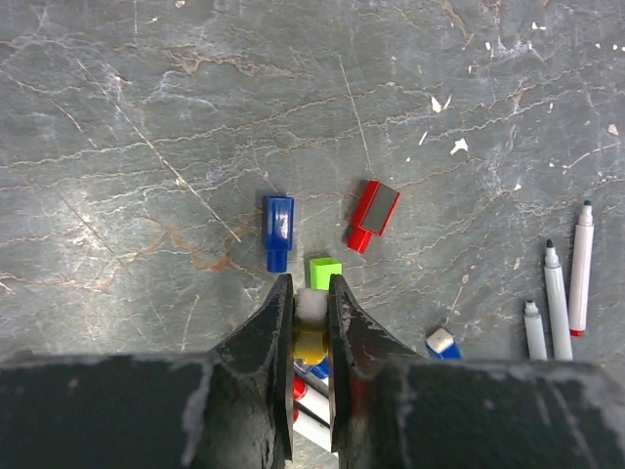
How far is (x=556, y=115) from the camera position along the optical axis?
8.39 inches

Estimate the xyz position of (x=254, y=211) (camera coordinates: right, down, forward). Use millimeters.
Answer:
(-29, -10, 170)

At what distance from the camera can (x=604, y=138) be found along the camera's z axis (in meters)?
0.227

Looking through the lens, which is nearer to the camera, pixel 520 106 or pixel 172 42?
pixel 172 42

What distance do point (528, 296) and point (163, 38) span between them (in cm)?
23.5

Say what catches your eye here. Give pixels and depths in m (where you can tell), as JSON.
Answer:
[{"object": "yellow pen cap", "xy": [311, 337], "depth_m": 0.124}, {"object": "blue cap", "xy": [278, 231], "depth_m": 0.162}, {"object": "green cap", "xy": [323, 271]}, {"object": "red cap", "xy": [372, 215], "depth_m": 0.175}]

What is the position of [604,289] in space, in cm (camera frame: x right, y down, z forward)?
(19.0, 3.7, 25.0)

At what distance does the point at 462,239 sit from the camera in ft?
0.680

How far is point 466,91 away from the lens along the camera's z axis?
19.3 cm

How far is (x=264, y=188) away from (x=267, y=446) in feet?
0.394

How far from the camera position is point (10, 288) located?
0.477 feet

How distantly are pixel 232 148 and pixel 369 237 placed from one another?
0.243 feet

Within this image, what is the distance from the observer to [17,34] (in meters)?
0.133

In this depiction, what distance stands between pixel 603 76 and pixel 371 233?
17.2 centimetres

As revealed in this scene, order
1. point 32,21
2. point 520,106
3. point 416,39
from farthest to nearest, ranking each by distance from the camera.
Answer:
point 520,106
point 416,39
point 32,21

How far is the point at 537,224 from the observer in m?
0.222

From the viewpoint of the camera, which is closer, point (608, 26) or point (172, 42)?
point (172, 42)

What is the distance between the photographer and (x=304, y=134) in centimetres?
17.1
